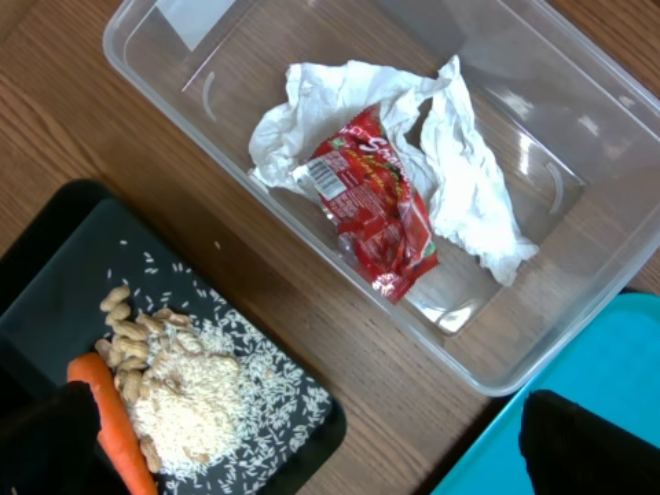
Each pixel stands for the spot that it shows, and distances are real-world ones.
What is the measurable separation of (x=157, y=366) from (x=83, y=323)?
7.2 centimetres

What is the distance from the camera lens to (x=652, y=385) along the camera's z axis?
0.343 meters

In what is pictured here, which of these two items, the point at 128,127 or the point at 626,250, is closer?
the point at 626,250

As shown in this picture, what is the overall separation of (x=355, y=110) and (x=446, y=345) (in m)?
0.192

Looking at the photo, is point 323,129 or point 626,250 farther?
point 323,129

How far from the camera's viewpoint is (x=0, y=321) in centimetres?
34.7

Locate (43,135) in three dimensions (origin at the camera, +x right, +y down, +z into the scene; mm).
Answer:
(-233, -91, 350)

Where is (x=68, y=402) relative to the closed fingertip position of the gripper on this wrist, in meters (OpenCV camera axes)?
(-0.045, -0.004, -0.013)

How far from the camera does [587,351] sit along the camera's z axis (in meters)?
0.344

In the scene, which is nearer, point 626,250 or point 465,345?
point 626,250

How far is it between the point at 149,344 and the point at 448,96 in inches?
11.49

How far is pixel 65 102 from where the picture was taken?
13.79 inches

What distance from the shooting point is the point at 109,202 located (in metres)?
0.346

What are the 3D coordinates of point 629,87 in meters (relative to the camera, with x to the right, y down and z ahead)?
(0.162, -0.087, 0.248)

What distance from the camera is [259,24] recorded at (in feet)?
1.136

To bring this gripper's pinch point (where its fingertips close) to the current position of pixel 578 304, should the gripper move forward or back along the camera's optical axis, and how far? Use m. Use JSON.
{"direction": "forward", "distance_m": 0.164}

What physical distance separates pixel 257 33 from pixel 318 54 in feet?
0.165

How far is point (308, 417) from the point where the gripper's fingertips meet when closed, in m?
0.270

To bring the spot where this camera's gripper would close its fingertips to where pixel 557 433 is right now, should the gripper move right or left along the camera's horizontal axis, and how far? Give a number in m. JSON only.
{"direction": "right", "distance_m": 0.047}

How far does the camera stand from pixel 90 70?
0.350m

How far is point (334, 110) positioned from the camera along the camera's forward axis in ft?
1.101

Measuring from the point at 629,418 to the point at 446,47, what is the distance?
12.30 inches

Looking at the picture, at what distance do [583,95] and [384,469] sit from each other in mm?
296

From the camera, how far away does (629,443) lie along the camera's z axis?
0.071 metres

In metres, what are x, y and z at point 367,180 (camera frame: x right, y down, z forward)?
(0.025, -0.045, 0.303)
